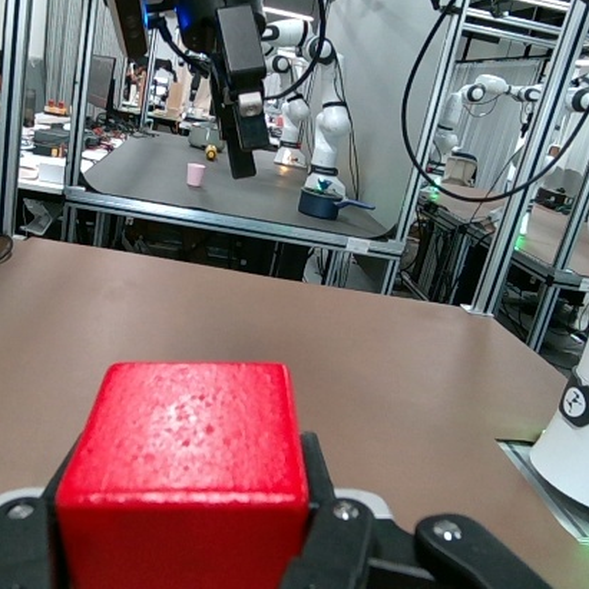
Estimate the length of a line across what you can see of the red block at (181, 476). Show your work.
Physical size ≈ 4.7 cm
Edge pixels: (65, 476), (304, 476)
Size in pixels = 304 - 65 = 239 px
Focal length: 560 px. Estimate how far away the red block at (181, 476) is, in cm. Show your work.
Depth = focal length * physical size / size in pixels = 560 * 4.7 / 239 = 11.0 cm
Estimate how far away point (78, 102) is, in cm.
187.5
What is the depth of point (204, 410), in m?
0.123
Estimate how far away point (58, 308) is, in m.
1.015
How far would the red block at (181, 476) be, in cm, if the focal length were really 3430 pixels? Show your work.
Depth = focal length * physical size / size in pixels = 3430 * 4.7 / 239 = 67.5 cm
